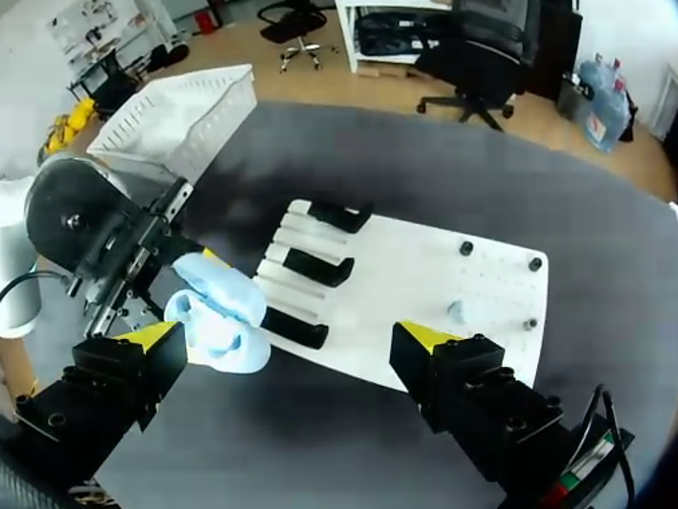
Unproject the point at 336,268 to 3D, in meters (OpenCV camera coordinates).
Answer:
(-0.002, 0.012, 0.249)

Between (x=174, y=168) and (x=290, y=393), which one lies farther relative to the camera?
(x=174, y=168)

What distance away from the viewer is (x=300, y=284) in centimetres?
27.5

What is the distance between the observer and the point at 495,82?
929mm

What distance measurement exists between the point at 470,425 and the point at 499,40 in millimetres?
1693

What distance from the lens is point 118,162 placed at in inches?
15.19

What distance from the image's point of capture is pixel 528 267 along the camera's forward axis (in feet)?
0.80

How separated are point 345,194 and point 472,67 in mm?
1197

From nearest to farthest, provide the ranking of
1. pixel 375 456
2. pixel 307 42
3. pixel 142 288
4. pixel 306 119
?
pixel 142 288 < pixel 375 456 < pixel 306 119 < pixel 307 42

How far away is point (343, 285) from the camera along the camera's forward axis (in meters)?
0.27

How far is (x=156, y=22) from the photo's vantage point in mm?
2566

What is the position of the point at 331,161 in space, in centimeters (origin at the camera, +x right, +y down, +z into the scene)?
(-0.8, -12.0, 35.3)

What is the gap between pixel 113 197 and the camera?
139 millimetres

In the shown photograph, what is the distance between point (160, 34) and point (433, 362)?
16.910 ft

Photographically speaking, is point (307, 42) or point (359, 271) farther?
point (307, 42)

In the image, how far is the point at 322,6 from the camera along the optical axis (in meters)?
2.42

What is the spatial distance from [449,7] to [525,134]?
82.4 cm

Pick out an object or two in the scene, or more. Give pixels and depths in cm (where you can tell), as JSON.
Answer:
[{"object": "case", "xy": [221, 311]}, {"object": "small pale earbud", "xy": [454, 311], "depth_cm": 23.8}, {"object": "board", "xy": [421, 265], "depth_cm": 26.5}]
